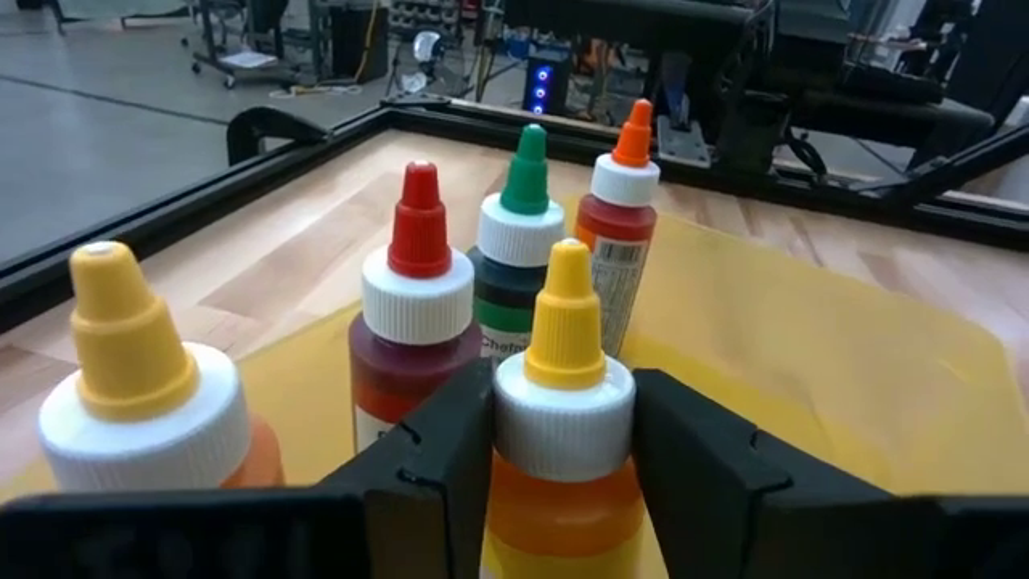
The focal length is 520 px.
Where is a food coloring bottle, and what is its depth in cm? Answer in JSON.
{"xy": [415, 338], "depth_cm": 12.0}
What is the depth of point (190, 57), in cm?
405.9
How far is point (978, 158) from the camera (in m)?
0.45
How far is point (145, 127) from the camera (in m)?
2.71
